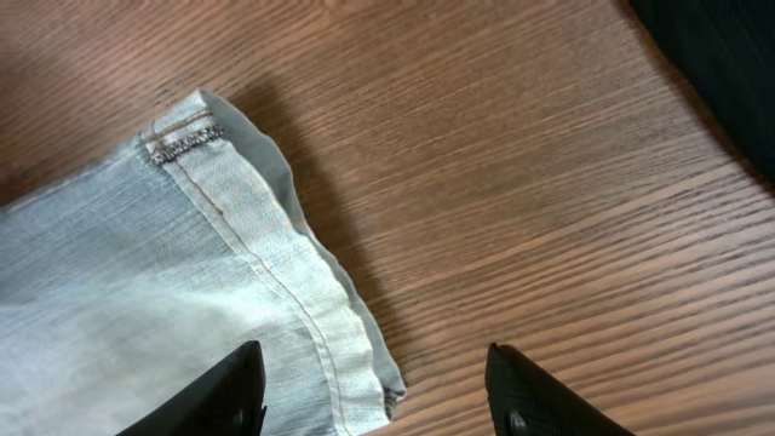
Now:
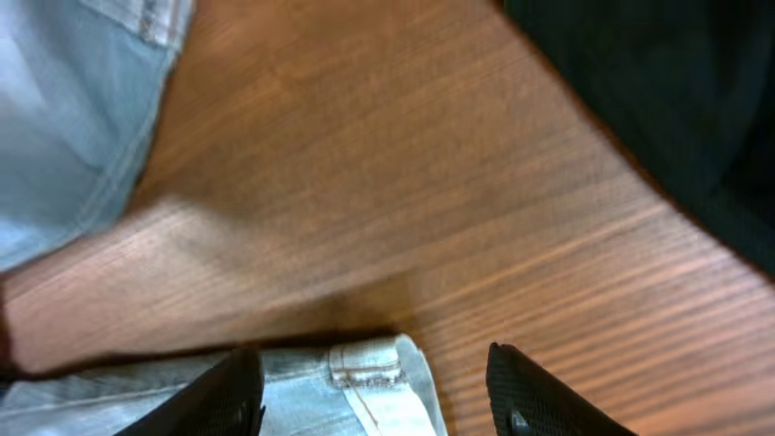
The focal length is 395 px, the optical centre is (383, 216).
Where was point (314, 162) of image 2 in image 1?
[363, 106]
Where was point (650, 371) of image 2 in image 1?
[699, 342]
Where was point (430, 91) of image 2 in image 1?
[494, 31]
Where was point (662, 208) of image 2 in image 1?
[733, 170]
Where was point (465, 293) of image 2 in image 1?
[512, 253]
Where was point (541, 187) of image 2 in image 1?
[604, 141]
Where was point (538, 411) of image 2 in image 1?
on the gripper
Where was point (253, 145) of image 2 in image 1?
[299, 85]
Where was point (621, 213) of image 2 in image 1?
[687, 174]
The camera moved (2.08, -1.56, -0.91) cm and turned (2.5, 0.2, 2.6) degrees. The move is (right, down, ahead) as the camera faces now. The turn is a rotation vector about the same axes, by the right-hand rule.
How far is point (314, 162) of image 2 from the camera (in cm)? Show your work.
Same point in image 1: (363, 106)
Lens distortion: small
With the camera's turn undone = (363, 106) rotated by (-2.5, -0.2, -2.6) degrees = (357, 125)
Shift in x = 357 - 314 = 43 px
Pixels from centre = 357 - 383 = -26 px
Depth = (focal length · move right - pixels from centre · move ahead) / shift = (395 · 2.08 - (-26) · (-0.91)) / 43 = (821.6 - 23.66) / 43 = 797.94 / 43 = 18.6 cm
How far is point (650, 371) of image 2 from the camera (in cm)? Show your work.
Same point in image 1: (699, 342)
Lens distortion: small
With the camera's turn undone = (699, 342) rotated by (-2.5, -0.2, -2.6) degrees = (707, 346)
Shift in x = 707 - 650 = 57 px
Pixels from centre = 707 - 383 = 324 px
Depth = (focal length · move right - pixels from centre · move ahead) / shift = (395 · 2.08 - 324 · (-0.91)) / 57 = (821.6 - (-294.84)) / 57 = 1116.44 / 57 = 19.6 cm
